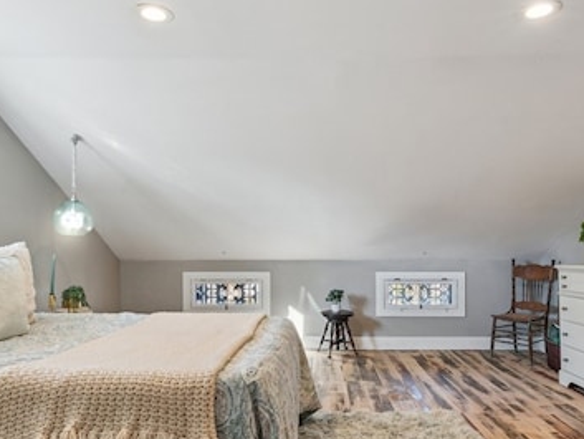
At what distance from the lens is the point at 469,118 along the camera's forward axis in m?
3.00

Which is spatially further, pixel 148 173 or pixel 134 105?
pixel 148 173

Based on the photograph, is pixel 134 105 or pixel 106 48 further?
pixel 134 105

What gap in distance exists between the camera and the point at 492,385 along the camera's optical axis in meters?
3.38

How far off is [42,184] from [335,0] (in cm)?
273

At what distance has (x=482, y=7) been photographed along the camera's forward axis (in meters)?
2.06

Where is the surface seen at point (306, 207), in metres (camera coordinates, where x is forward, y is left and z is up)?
(3.97, -0.14, 0.09)

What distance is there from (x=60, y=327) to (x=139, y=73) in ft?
5.07

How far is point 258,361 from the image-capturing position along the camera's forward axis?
4.95 ft

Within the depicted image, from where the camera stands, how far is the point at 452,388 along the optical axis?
3.30 m

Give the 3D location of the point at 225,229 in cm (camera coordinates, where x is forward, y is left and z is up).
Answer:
(438, 65, -11)

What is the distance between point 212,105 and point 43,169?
1618 millimetres

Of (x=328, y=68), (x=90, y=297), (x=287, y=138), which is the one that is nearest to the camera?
(x=328, y=68)

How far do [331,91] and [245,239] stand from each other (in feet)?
6.88

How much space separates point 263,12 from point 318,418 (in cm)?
229

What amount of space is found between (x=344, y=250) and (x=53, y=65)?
9.93 feet

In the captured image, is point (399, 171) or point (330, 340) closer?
point (399, 171)

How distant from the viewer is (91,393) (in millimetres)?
1323

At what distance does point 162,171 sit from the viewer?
362 centimetres

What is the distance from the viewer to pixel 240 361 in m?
1.53

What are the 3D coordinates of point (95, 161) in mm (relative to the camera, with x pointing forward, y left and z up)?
(3572, 1561, 447)

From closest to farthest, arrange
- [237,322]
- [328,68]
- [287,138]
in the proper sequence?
[237,322] → [328,68] → [287,138]

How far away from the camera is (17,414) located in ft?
4.36
